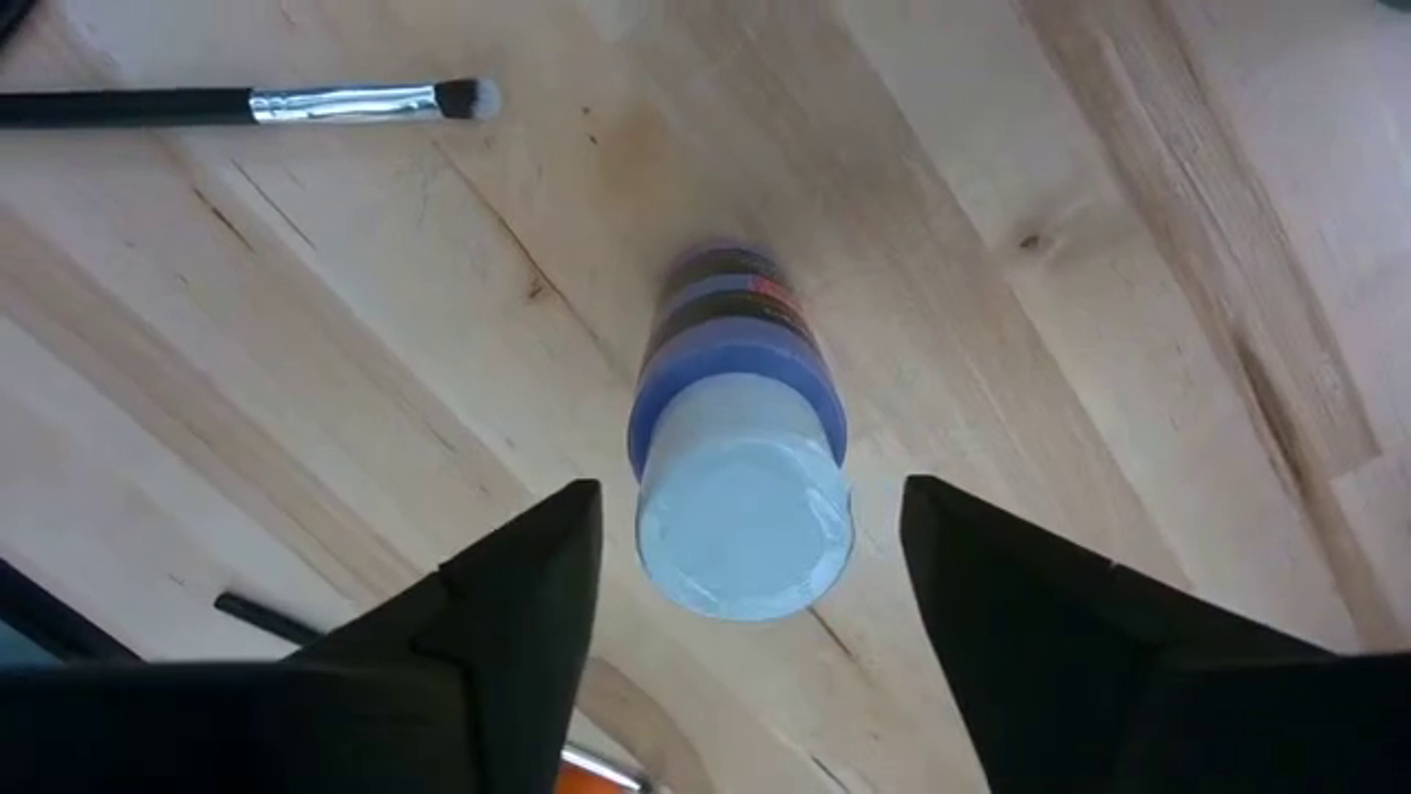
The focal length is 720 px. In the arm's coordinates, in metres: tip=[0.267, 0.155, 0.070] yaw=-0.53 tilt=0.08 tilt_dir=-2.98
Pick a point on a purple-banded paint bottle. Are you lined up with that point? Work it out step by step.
Purple-banded paint bottle: pixel (739, 477)
Going straight down, the gripper lands at: (771, 514)
Error right in the image ≈ -0.005 m
Error up in the image ≈ 0.017 m
Image right, in the arm's axes = (cos(yaw), sin(yaw)) = (cos(-0.53), sin(-0.53)) = (0.863, -0.506)
Image up, in the arm's axes = (-sin(yaw), cos(yaw)) = (0.506, 0.863)
Move = error right · image right + error up · image up = -0.005 · (0.863, -0.506) + 0.017 · (0.506, 0.863) = (0.004, 0.017) m
New position = tip + move = (0.267, 0.155) + (0.004, 0.017) = (0.271, 0.172) m
Distance to move = √(0.004² + 0.017²) = 0.017 m
Lined up (within 0.02 m)? 0.017 < 0.02, so yes
